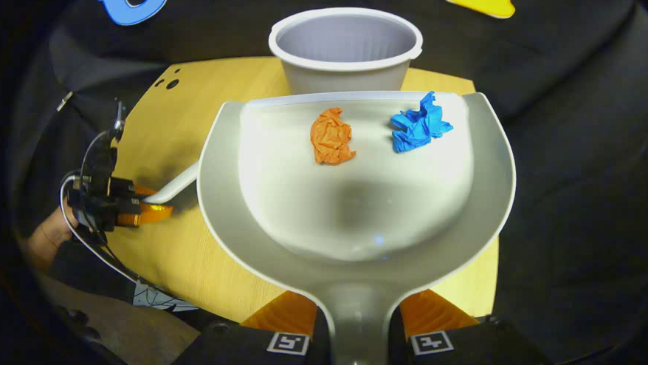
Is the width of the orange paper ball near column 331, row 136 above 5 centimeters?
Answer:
No.
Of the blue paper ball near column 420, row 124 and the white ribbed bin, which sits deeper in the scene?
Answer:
The white ribbed bin.
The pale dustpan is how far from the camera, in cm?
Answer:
16.6 centimeters.
